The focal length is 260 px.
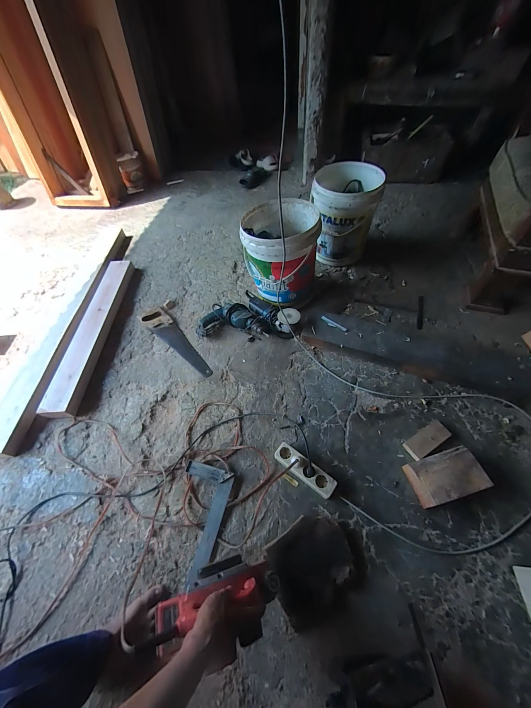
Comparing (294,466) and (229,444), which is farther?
(229,444)

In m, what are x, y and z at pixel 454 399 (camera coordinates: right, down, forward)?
(0.664, 0.161, 0.931)

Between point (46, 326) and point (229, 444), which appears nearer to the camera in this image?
point (229, 444)

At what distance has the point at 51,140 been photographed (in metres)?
1.748

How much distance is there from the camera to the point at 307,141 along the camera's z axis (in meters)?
1.716

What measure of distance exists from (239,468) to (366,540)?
413mm

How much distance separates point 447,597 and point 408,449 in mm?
353

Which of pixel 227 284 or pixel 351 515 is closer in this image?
pixel 351 515

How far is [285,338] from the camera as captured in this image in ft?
3.731

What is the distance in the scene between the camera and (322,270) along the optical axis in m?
1.378

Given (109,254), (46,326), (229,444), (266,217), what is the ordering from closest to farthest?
1. (229,444)
2. (266,217)
3. (46,326)
4. (109,254)

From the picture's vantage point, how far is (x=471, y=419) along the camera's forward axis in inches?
35.02

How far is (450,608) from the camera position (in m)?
0.647

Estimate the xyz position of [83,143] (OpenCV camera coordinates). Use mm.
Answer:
(-1150, -1328, 1669)

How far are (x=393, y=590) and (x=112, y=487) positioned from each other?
2.837 ft

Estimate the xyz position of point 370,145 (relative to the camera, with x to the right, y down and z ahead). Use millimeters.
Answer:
(685, -1368, 1734)

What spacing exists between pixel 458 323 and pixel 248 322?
884 mm

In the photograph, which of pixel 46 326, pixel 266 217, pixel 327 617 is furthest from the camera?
pixel 46 326

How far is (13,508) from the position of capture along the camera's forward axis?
0.857 metres

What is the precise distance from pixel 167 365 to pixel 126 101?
6.215 feet

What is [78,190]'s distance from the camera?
1902 mm

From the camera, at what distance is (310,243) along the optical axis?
965 mm

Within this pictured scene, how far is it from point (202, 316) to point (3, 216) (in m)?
1.907
